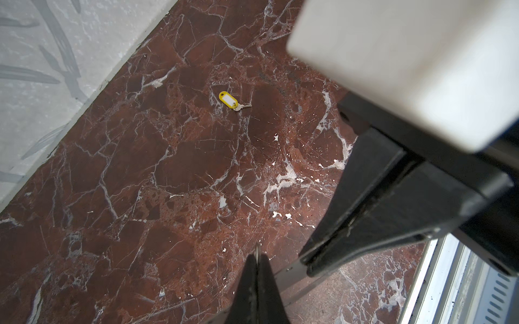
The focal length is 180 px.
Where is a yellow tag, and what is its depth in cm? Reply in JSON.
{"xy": [228, 99], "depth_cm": 38.8}
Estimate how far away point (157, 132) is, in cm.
38.3
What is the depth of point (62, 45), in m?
0.36
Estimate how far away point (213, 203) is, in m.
0.34
